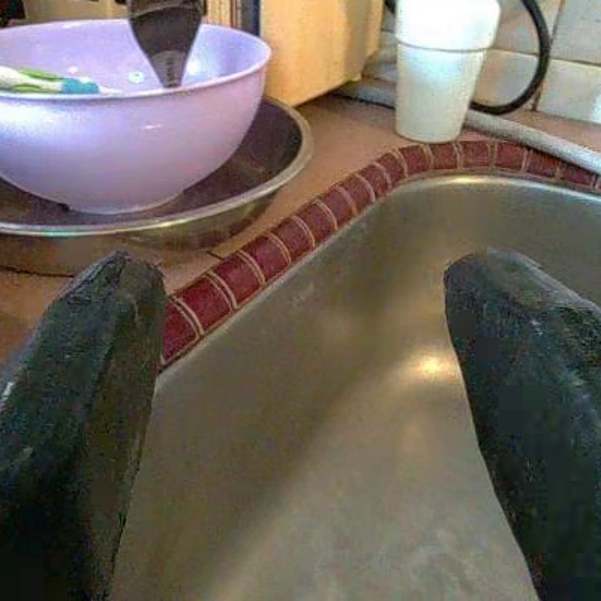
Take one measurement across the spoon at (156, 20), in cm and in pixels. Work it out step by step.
Physical size ≈ 3.0 cm
Edges: (129, 20), (201, 20)
Size in the image = 201 - 129 = 72 px
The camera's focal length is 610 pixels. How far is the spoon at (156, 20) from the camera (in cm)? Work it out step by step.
Distance = focal length · physical size / size in the image = 610 · 3.0 / 72 = 25.4 cm
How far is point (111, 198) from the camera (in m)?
0.24
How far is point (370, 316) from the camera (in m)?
0.34
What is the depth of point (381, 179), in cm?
32.1
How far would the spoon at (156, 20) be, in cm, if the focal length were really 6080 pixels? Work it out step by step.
Distance = focal length · physical size / size in the image = 6080 · 3.0 / 72 = 253.3 cm
